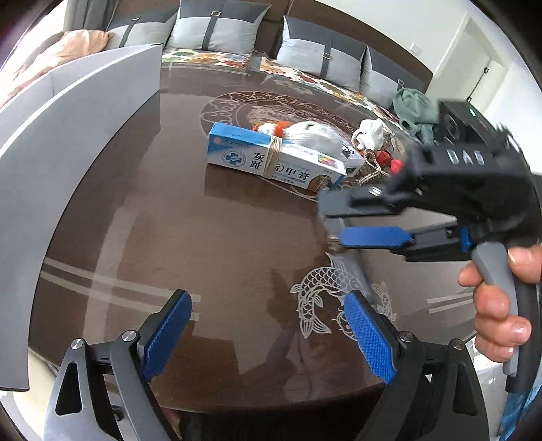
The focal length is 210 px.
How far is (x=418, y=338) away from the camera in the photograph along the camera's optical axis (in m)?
0.165

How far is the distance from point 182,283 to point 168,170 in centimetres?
12.1

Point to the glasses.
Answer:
(354, 268)

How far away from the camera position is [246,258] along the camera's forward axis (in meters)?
0.166

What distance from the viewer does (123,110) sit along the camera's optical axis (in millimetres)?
203

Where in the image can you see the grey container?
[68, 136]

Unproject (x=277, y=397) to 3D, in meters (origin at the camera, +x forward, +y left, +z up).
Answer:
(0.114, -0.008, -0.113)

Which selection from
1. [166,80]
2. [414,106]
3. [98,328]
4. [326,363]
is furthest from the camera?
[414,106]

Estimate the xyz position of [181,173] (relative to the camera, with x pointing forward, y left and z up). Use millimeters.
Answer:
(195, 86, 64)

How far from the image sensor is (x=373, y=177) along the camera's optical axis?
0.261 meters

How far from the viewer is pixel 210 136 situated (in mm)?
174

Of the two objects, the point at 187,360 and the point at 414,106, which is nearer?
the point at 187,360

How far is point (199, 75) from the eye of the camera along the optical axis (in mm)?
371

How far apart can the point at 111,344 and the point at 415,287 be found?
0.934 ft

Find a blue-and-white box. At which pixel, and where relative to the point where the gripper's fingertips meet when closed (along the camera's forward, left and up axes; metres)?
(281, 161), offset (0.065, -0.016, 0.107)

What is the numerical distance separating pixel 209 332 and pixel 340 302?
11.0cm

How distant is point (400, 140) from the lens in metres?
0.505

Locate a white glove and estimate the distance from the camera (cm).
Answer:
(312, 134), 19.7 cm

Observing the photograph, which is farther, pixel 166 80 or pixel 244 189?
pixel 166 80

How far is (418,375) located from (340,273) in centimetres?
14.1

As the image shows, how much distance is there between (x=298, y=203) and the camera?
0.214 m
